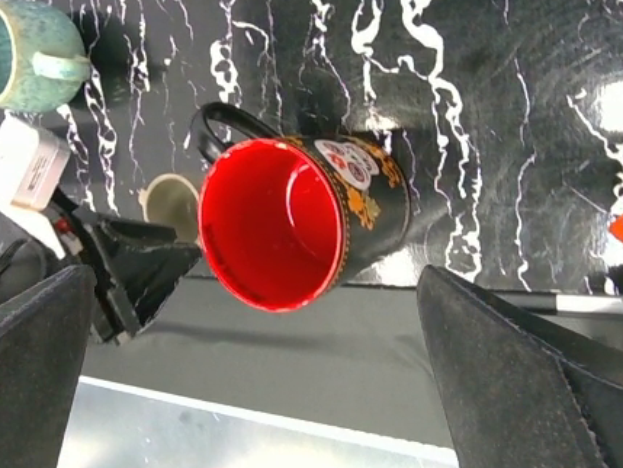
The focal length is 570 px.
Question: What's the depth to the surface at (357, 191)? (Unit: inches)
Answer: 13.3 in

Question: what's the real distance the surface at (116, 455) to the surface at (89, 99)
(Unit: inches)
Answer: 15.4 in

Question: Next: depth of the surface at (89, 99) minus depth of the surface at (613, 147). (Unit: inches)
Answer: 8.1 in

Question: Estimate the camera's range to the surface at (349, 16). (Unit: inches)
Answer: 16.0 in

